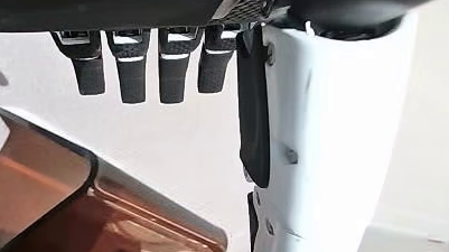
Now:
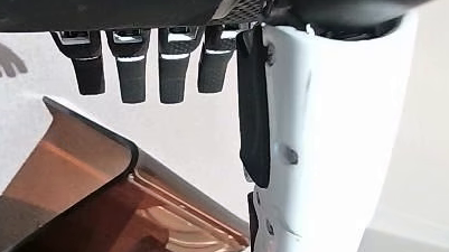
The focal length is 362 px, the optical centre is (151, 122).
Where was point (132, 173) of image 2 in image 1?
[92, 187]
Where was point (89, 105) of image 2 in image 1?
[48, 115]
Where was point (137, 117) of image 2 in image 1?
[101, 125]
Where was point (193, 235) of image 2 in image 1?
[167, 246]
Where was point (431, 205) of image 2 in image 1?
[396, 196]
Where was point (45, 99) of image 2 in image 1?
[0, 110]
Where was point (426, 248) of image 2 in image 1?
[394, 238]
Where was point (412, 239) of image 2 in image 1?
[381, 230]
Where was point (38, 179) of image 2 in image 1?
out of view
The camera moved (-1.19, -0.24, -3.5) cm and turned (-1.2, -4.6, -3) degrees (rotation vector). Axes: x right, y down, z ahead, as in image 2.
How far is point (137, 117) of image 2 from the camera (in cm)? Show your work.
In image 1: (101, 125)
Lens distortion: small
Without the rotation = (101, 125) rotated by (1.2, 4.6, 3) degrees = (130, 116)
Parallax in x = 130 - 137 = -7 px, too small to triangulate
Depth ≈ 82.3 cm
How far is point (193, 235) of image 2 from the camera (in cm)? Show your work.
In image 1: (167, 246)
Lens distortion: small
Without the rotation = (167, 246) rotated by (1.2, 4.6, 3) degrees = (190, 240)
Parallax in y = 240 - 235 = 5 px, too small to triangulate
Depth ≈ 49.5 cm
